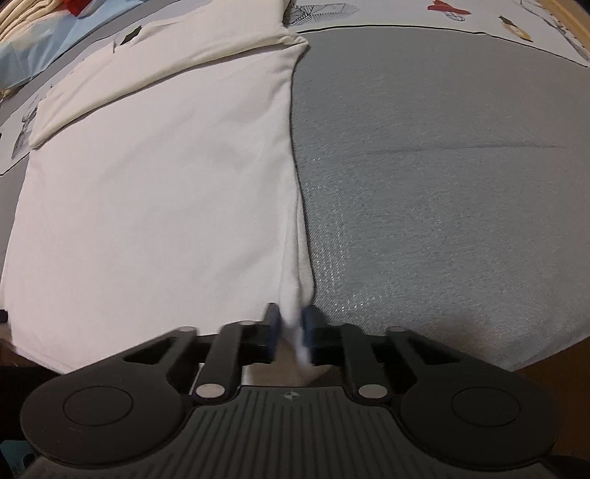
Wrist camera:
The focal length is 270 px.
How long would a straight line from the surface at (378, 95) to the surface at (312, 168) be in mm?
98 millimetres
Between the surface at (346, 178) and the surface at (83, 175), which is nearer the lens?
the surface at (346, 178)
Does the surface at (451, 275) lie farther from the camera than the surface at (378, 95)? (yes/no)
no
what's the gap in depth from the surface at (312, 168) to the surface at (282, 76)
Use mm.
35 millimetres
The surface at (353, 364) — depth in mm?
69 millimetres
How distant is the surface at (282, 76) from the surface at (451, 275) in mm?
228 millimetres
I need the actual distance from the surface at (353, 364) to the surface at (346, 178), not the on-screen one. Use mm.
147 millimetres
